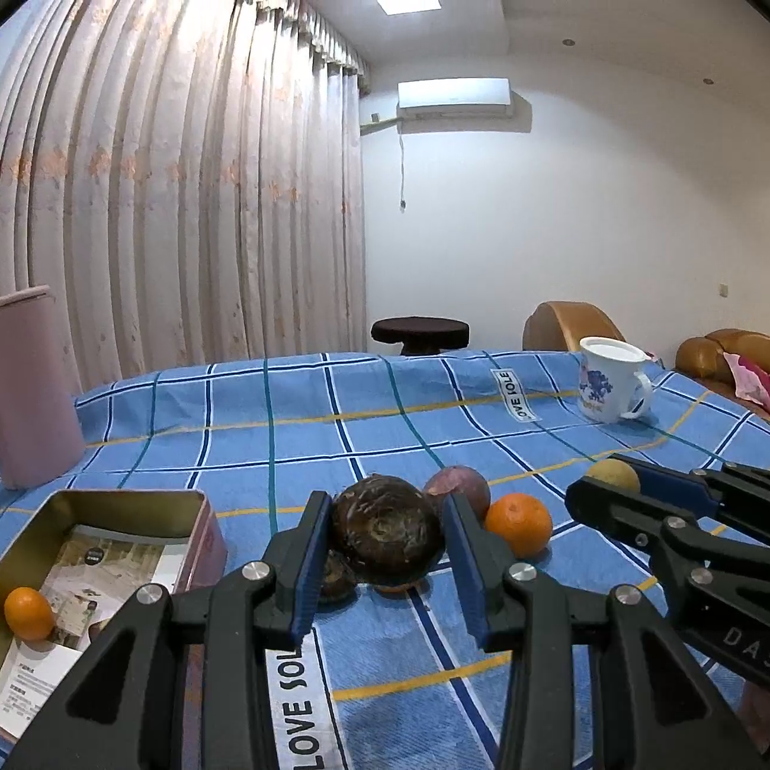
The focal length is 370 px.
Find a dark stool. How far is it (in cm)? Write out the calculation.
Location: (422, 335)
Edge pixels: (371, 336), (468, 336)
Size in the image = 468 − 371 = 97 px
Physical size ≈ 59.1 cm
Depth = focal length × physical size / size in the image = 370 × 59.1 / 97 = 225.4 cm
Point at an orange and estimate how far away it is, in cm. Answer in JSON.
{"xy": [517, 517], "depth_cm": 21.2}
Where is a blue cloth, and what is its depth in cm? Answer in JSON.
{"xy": [257, 434], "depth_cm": 38.8}
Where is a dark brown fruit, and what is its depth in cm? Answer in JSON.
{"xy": [386, 525], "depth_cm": 10.8}
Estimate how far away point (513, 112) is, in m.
1.81
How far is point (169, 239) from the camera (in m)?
1.01
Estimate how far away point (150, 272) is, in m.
1.00
